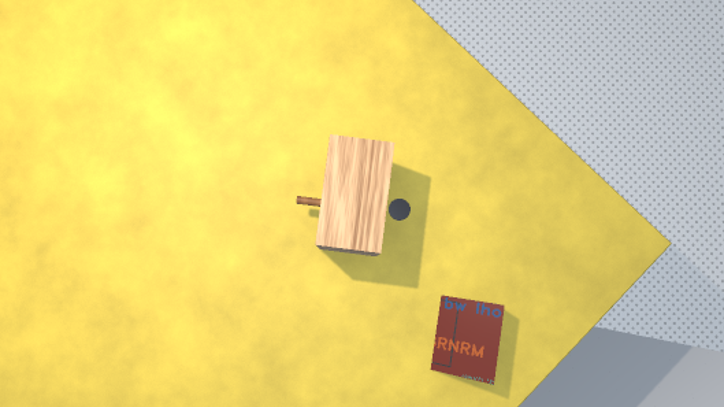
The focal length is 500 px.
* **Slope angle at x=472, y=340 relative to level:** 29 degrees
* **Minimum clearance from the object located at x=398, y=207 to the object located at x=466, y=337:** 9 centimeters
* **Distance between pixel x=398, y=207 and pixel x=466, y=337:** 16 centimeters
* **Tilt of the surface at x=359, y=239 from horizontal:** 0 degrees
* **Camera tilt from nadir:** 9 degrees
